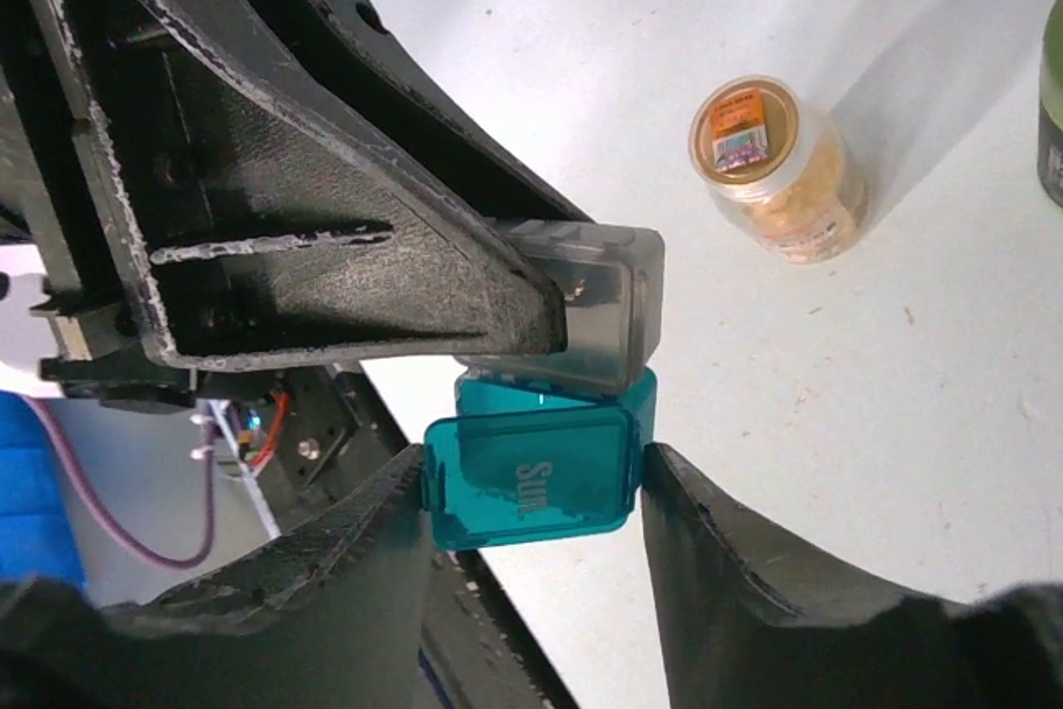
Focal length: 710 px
From this photo, how wide is the pale beige bottle at x=770, y=160 in mm? Answer in JSON.
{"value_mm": 47}
The pale beige bottle at x=770, y=160 — depth in mm? Answer in JSON.
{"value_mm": 231}
